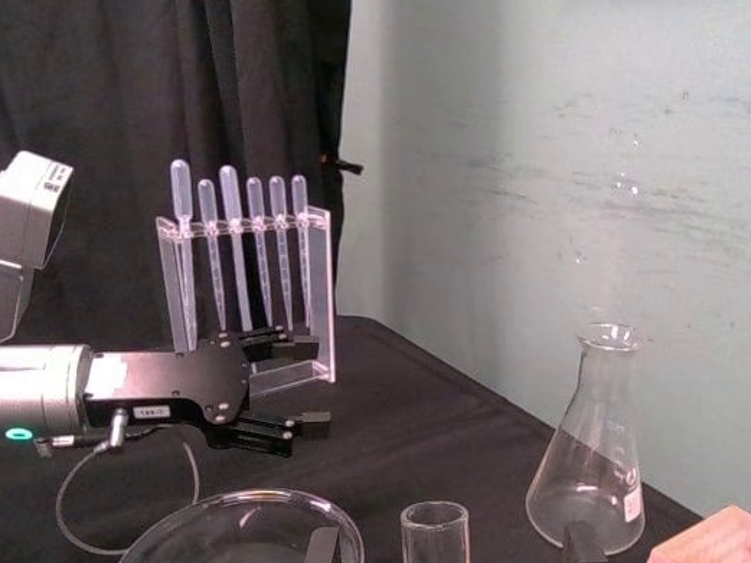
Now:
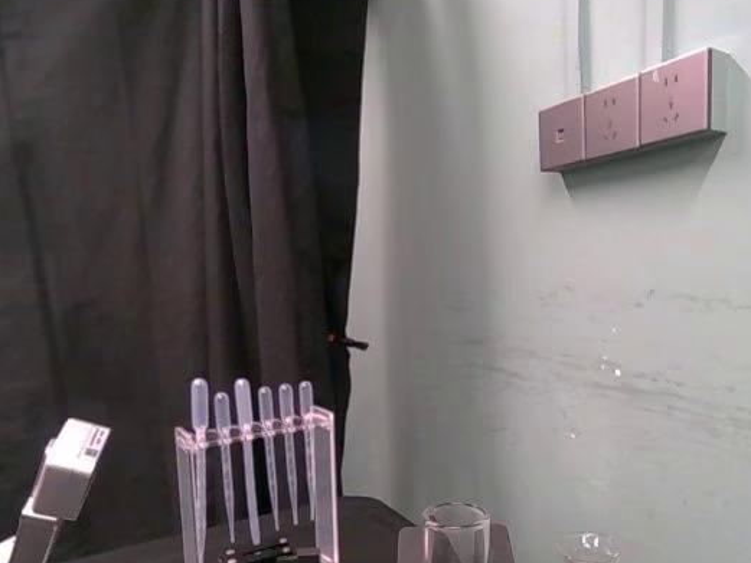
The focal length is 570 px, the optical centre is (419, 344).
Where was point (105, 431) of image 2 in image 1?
[67, 169]
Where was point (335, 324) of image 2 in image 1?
[327, 143]
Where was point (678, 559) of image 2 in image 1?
[673, 382]
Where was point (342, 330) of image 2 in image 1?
[335, 151]
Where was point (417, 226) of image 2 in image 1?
[420, 29]
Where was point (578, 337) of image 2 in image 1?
[595, 152]
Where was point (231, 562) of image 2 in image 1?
[224, 344]
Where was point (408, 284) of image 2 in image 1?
[408, 100]
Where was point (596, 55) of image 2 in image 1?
out of view
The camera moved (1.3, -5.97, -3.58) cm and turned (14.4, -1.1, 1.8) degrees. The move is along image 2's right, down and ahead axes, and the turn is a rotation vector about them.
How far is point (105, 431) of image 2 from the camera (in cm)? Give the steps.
Match in image 1: (67, 169)
Lens distortion: small
Corrected for the turn = (67, 169) rotated by (-14.4, 1.1, -1.8) degrees = (93, 329)
Shift in y = 329 - 431 = -102 px
Pixels from centre = 329 - 344 = -15 px
Depth = (focal length * move down - pixels from centre * move ahead) / shift = (570 * (-5.97) - (-15) * (-3.58)) / (-102) = (-3402.9 - 53.7) / (-102) = -3456.6 / (-102) = 33.9 cm
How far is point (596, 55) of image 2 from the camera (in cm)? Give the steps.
Match in image 1: out of view, so can't triangulate
Depth by eye ~ 76.7 cm
